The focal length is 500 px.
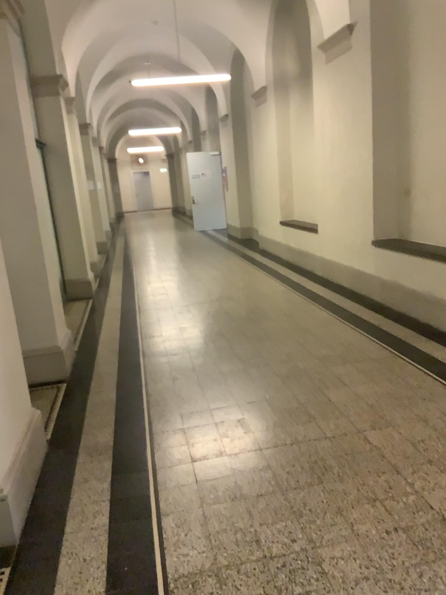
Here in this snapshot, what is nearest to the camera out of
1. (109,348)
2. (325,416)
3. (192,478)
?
(192,478)

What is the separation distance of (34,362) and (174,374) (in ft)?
3.80

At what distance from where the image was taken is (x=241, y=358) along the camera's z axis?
4.24 m

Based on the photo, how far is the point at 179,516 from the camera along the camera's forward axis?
232cm

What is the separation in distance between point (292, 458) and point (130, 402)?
135 centimetres

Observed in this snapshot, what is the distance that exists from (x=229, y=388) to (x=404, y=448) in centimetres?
133

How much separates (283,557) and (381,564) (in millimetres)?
379

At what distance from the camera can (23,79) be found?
392 cm

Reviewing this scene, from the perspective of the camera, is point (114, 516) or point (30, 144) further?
point (30, 144)

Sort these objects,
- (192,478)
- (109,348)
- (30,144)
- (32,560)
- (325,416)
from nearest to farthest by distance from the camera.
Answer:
(32,560) → (192,478) → (325,416) → (30,144) → (109,348)

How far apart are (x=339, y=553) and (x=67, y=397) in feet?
7.86

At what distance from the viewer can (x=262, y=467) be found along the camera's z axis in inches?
104

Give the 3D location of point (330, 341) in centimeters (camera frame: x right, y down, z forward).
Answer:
(97, 46, 449)

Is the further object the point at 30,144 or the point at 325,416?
the point at 30,144

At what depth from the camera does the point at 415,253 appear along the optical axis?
4848mm

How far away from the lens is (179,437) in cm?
302

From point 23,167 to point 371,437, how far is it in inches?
123

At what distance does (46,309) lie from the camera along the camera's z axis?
404 centimetres

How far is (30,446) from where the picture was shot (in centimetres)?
270

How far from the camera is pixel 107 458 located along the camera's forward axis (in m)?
2.89

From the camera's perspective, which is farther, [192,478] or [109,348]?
[109,348]

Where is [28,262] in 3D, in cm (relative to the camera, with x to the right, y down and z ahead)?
(-154, -22, 395)

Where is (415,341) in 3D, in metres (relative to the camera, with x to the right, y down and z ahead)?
(1.67, 0.44, 4.29)
